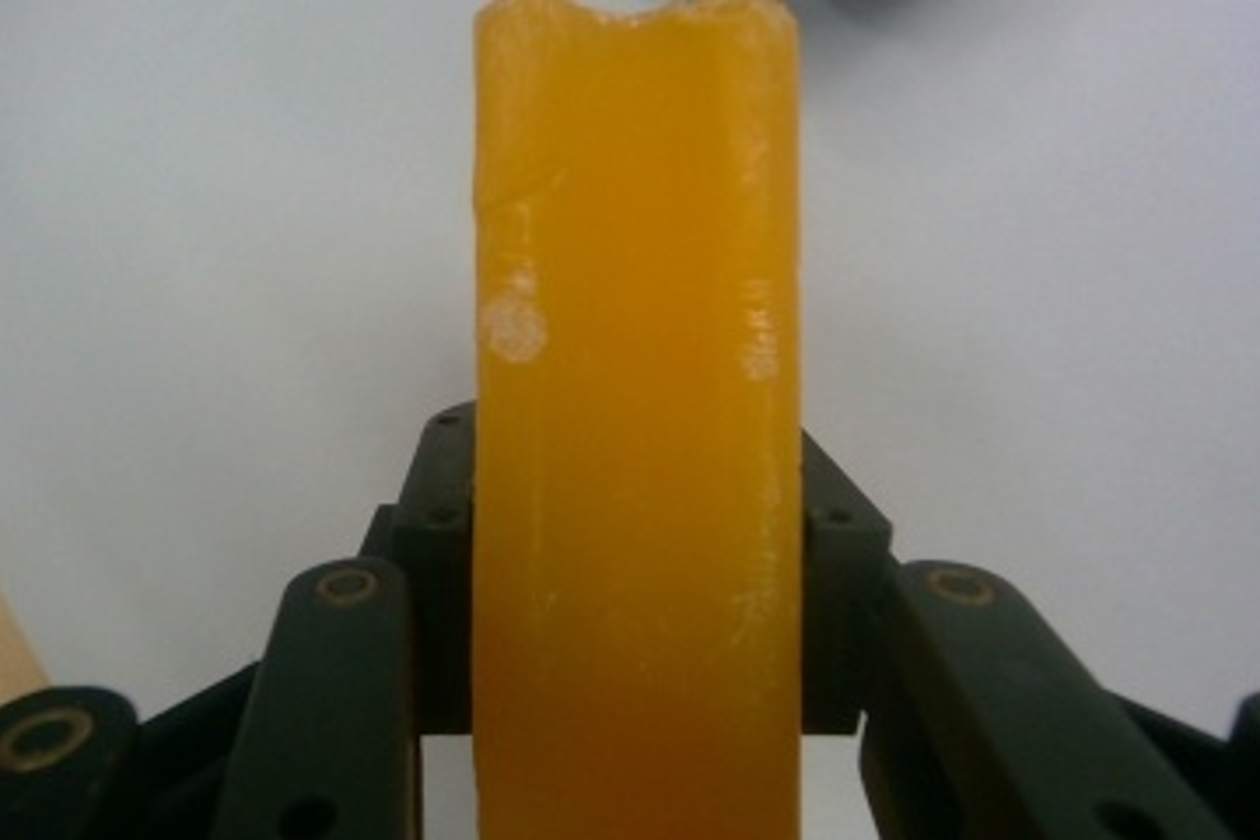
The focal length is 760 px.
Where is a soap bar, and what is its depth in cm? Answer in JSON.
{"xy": [638, 239], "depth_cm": 7.1}
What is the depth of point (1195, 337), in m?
0.196
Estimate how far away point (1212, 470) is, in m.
0.190
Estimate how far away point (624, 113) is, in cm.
7.1
